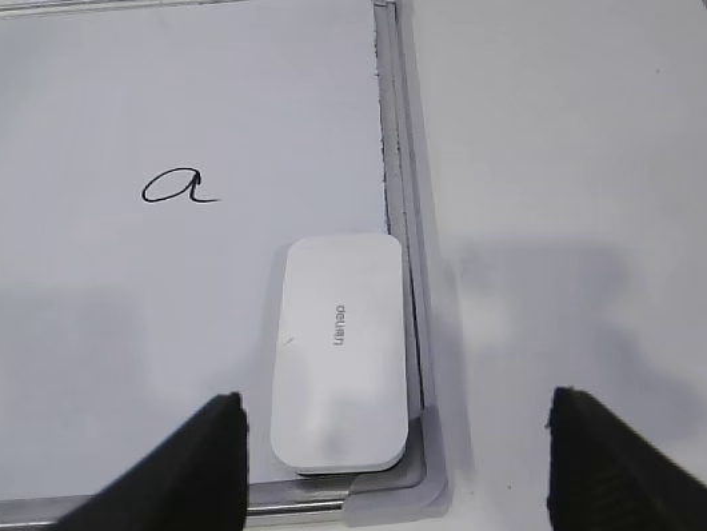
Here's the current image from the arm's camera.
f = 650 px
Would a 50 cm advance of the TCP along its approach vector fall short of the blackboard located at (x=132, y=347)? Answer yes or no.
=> No
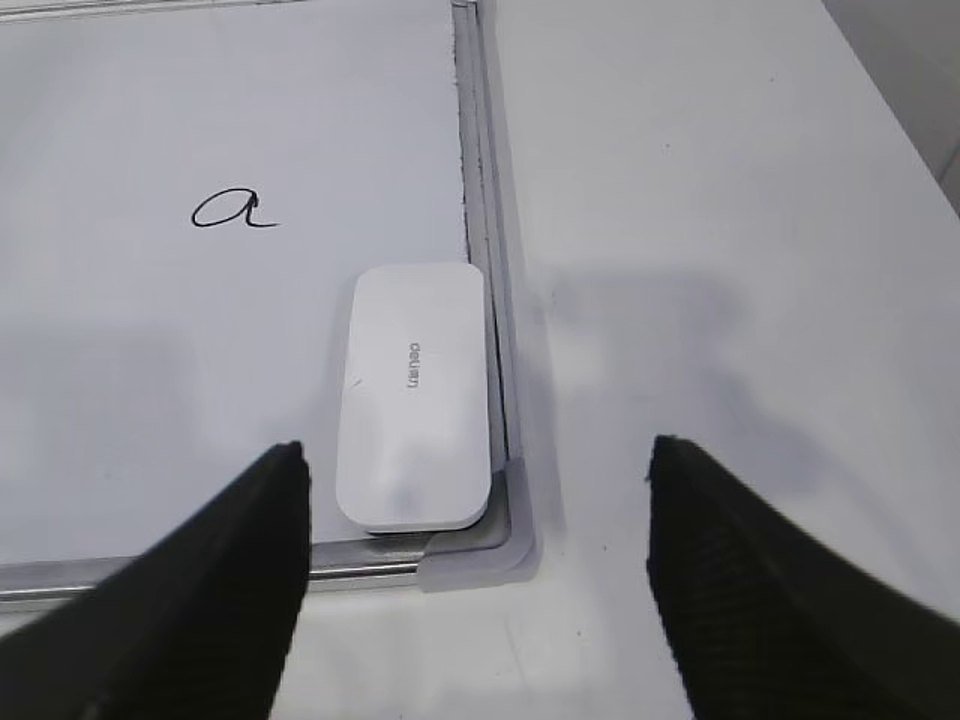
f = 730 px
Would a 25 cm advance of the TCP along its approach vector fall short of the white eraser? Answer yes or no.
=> No
